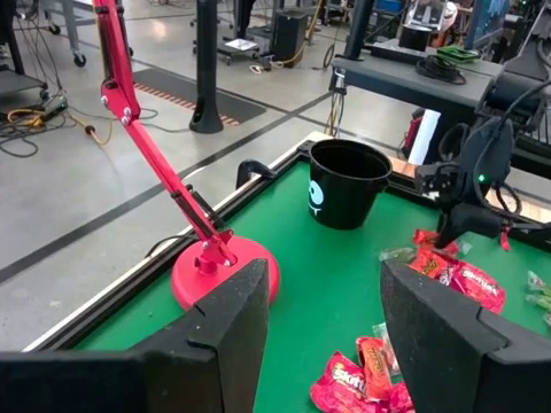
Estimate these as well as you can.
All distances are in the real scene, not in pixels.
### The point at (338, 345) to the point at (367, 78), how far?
0.829 meters

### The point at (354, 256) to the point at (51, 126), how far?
2.732 meters

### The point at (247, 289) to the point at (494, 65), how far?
1.517 meters

